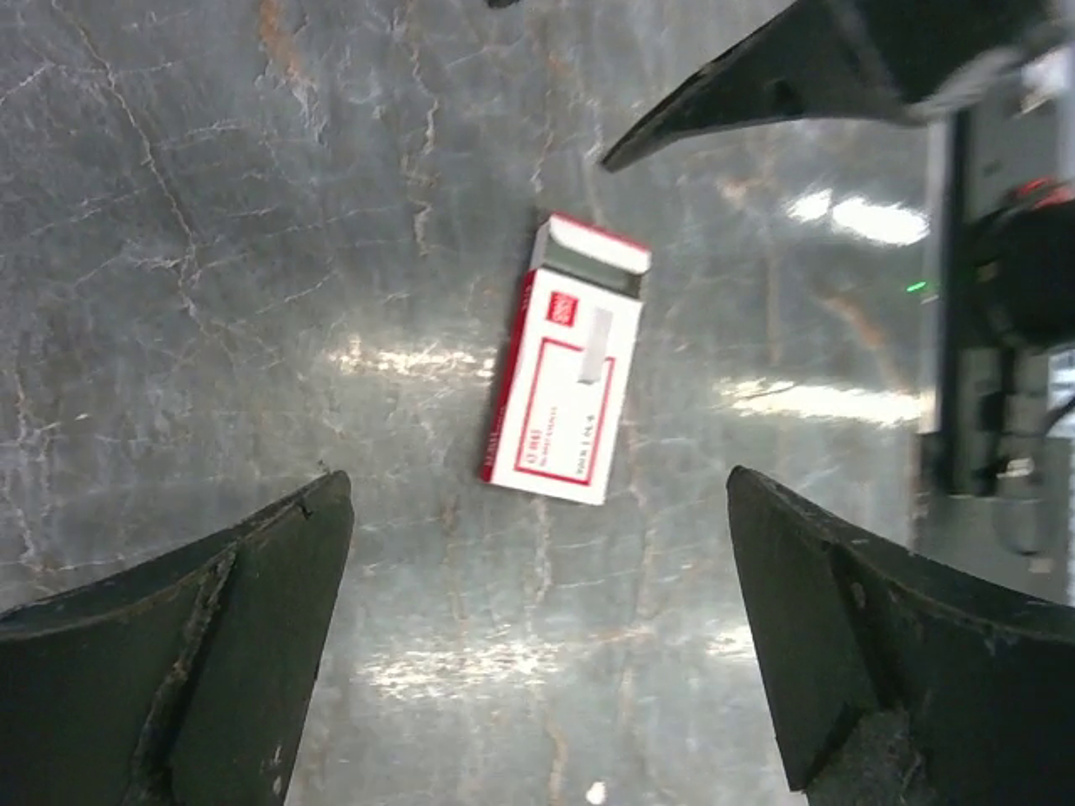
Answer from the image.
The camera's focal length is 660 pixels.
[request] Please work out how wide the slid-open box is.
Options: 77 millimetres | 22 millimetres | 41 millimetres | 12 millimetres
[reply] 41 millimetres
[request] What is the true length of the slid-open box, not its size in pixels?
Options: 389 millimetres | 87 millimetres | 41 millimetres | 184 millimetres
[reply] 87 millimetres
